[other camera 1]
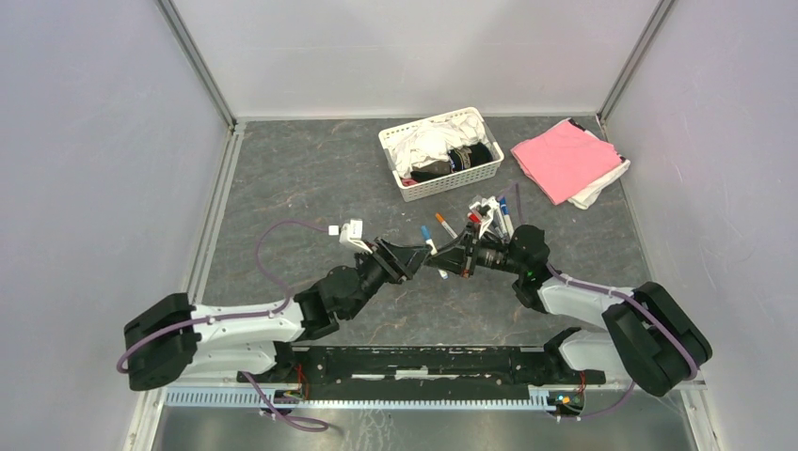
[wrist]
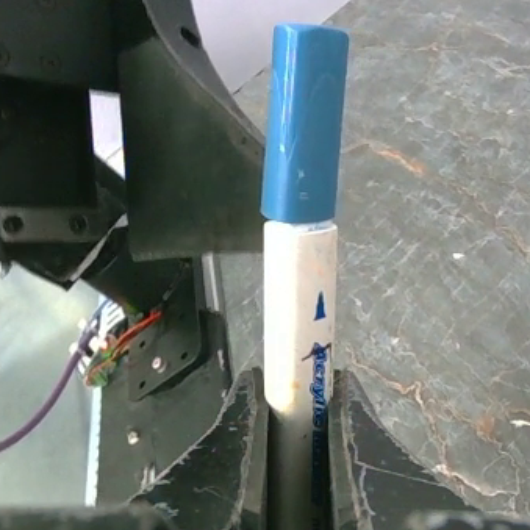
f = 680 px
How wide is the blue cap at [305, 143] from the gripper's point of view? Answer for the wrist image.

About 11 mm.

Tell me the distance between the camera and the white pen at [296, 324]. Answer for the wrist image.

About 113 mm.

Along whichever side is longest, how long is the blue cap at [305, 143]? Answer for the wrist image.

About 30 mm.

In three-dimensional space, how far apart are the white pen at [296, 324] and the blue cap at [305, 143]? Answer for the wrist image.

About 30 mm.

